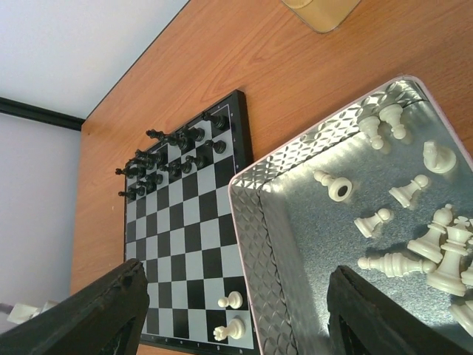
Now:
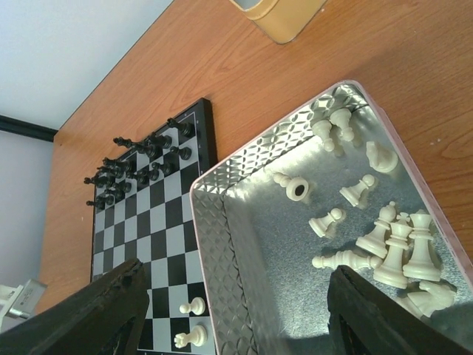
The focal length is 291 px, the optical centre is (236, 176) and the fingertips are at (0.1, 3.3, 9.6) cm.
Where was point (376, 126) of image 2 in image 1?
[430, 124]
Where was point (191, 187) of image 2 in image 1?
[230, 183]
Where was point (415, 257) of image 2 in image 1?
out of view
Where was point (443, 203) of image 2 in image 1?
out of view
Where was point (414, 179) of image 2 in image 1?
out of view
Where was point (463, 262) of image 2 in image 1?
out of view
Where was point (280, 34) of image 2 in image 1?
[321, 23]
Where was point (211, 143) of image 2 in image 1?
[246, 137]
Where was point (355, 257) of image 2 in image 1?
[406, 261]
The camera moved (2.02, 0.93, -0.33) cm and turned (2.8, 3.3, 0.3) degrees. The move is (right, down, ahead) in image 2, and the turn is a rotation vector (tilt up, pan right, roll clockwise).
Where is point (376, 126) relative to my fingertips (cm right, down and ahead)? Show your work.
Match in image 1: (430, 124)
Lens distortion: small
With the camera's turn undone = (430, 124) rotated by (-2.8, -3.3, -0.3) degrees = (405, 139)
Disparity in x = 405 - 376 = 29 px
Pixels from centre = 405 - 236 = 169 px
Depth = (focal length * move right - pixels from centre * move ahead) / disparity = (291 * 2.02 - 169 * (-0.33)) / 29 = (587.82 - (-55.77)) / 29 = 643.59 / 29 = 22.2 cm
Right of the camera = (x - centre x) * depth / focal length = (376 - 236) * 22.2 / 291 = 10.7 cm
Down from the camera = (y - centre y) * depth / focal length = (126 - 176) * 22.2 / 291 = -3.8 cm
Offset = (right, down, depth) - fingertips = (10.7, -3.8, 22.2) - (0.1, 3.3, 9.6) = (10.6, -7.1, 12.6) cm
Is that point where the fingertips would close? no
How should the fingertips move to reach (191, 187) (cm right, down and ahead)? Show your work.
Match in image 1: (230, 183)
Lens distortion: small
With the camera's turn undone = (230, 183) rotated by (-2.8, -3.3, -0.3) degrees = (213, 197)
Disparity in x = 213 - 191 = 22 px
Pixels from centre = 213 - 236 = -23 px
Depth = (focal length * move right - pixels from centre * move ahead) / disparity = (291 * 2.02 - (-23) * (-0.33)) / 22 = (587.82 - 7.59) / 22 = 580.23 / 22 = 26.4 cm
Right of the camera = (x - centre x) * depth / focal length = (191 - 236) * 26.4 / 291 = -4.1 cm
Down from the camera = (y - centre y) * depth / focal length = (187 - 176) * 26.4 / 291 = 1.0 cm
Offset = (right, down, depth) - fingertips = (-4.1, 1.0, 26.4) - (0.1, 3.3, 9.6) = (-4.2, -2.3, 16.8) cm
Is that point where the fingertips would close? no
